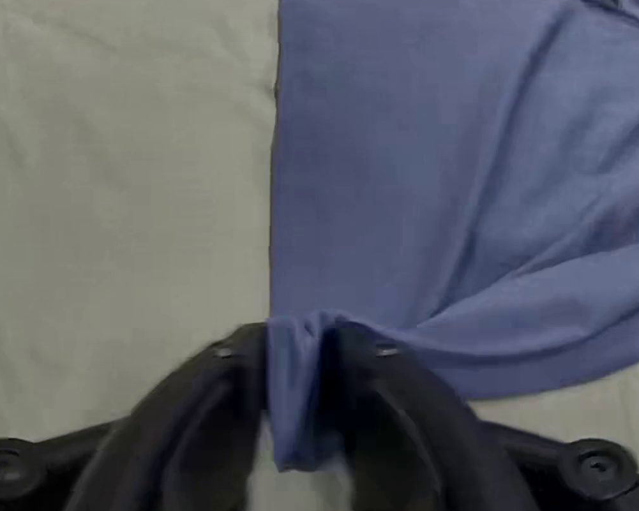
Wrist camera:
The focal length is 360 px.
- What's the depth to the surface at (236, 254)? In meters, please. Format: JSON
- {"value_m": 0.162}
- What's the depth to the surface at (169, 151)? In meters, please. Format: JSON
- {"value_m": 0.187}
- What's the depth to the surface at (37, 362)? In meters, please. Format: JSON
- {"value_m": 0.130}
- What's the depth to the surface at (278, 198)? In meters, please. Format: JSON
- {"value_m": 0.176}
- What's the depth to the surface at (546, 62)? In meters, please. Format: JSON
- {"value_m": 0.213}
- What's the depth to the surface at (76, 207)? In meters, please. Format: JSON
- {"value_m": 0.167}
